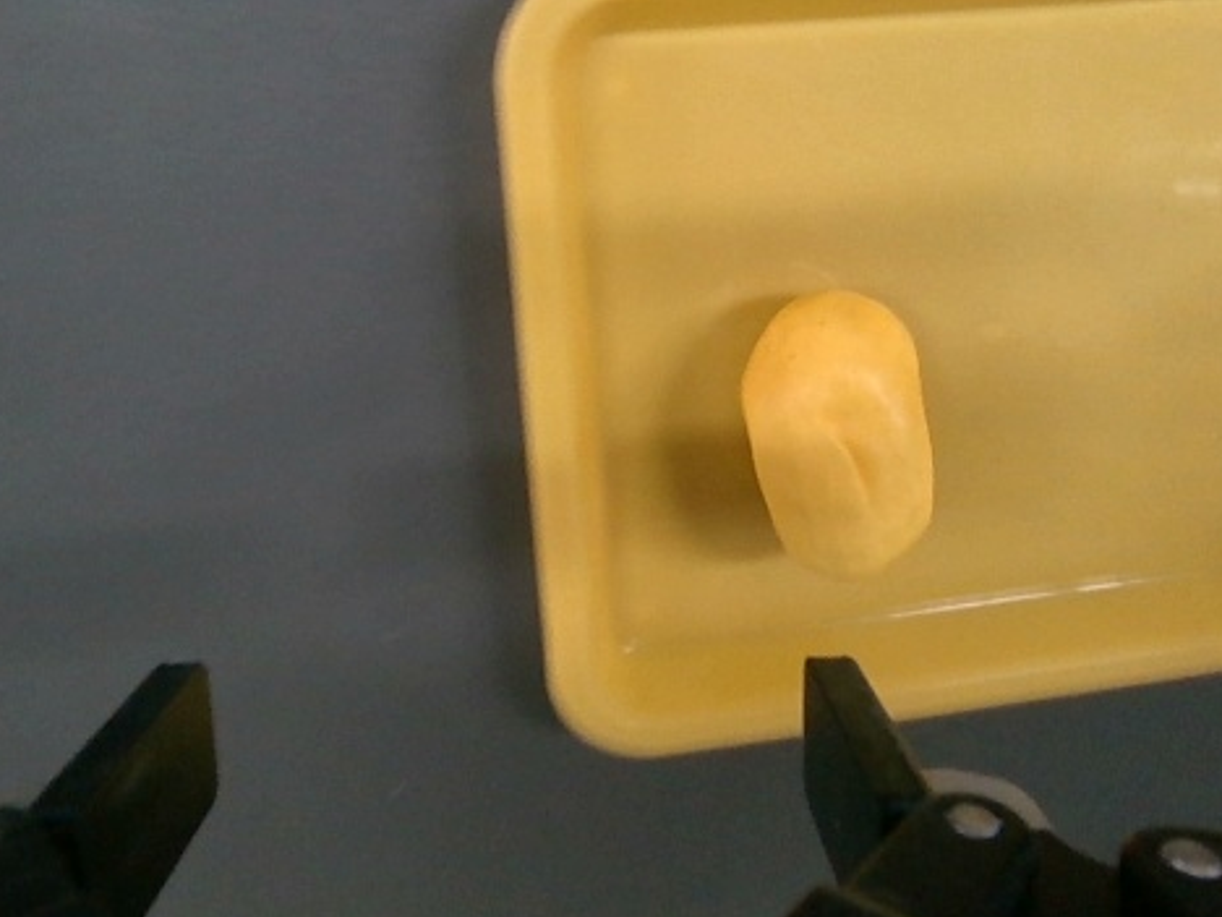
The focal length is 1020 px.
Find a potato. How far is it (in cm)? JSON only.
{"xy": [831, 385], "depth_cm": 29.2}
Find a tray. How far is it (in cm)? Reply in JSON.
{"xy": [1097, 147], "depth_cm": 34.1}
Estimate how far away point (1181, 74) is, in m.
0.34
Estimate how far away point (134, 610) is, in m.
0.35
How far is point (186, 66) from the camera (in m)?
0.30
